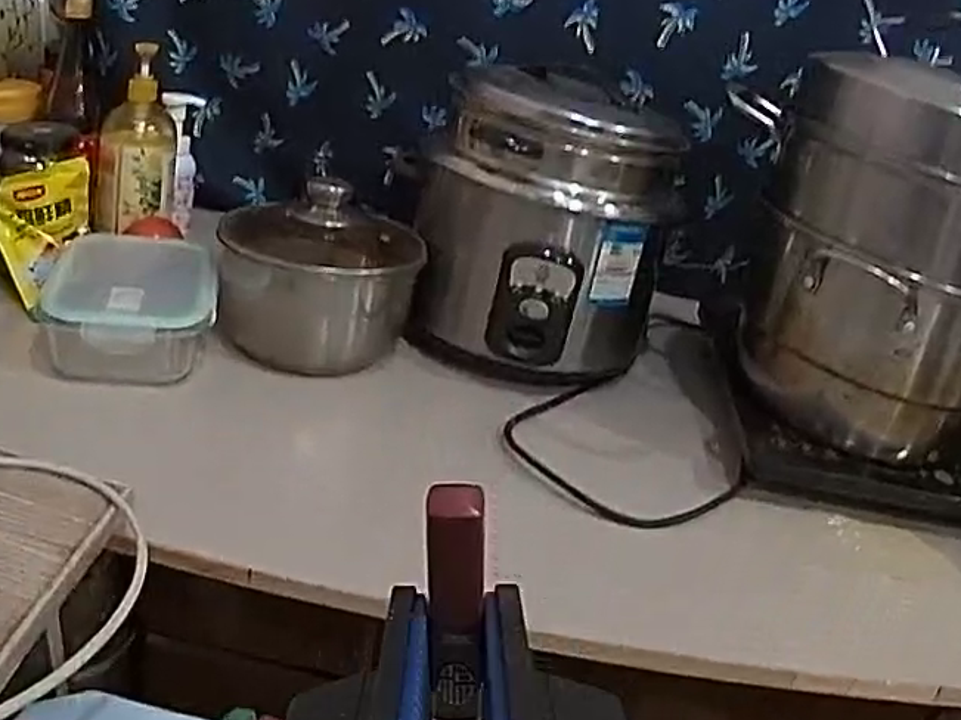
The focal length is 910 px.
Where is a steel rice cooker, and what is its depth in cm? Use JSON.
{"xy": [554, 186], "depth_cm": 75.0}
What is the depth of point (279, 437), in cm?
68.6
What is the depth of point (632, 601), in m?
0.58
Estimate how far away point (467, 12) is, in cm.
95.5
